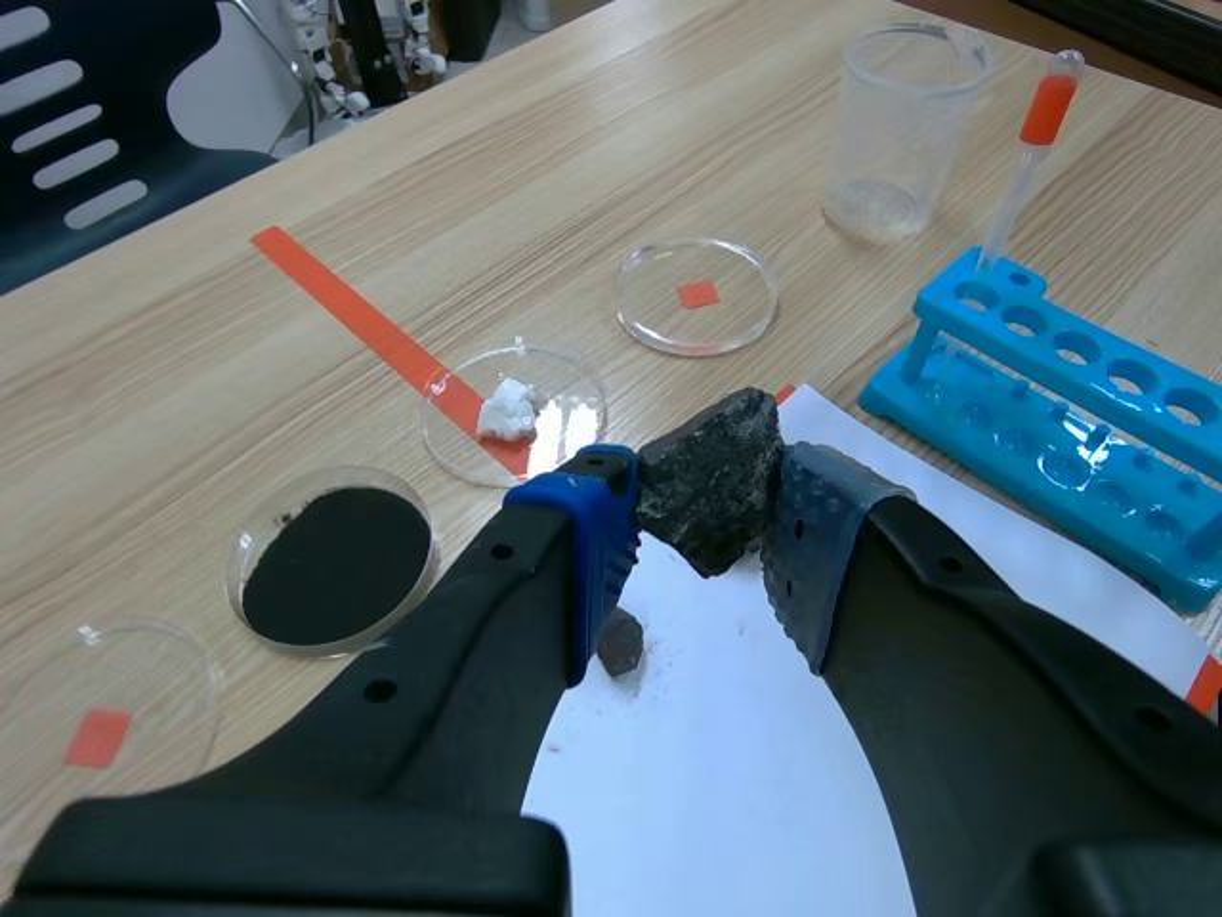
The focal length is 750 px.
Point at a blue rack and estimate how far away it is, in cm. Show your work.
Position in the image: (1142, 511)
Edges: (1029, 503), (1131, 343)
Apparent size = √((1131 − 1029)² + (503 − 343)²) = 190 px
Actual size ≈ 7.5 cm
Distance from the camera = focal length × actual size / apparent size = 750 × 7.5 / 190 = 29.6 cm
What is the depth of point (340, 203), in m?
0.47
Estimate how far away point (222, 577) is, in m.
0.32
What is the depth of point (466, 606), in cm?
9.1
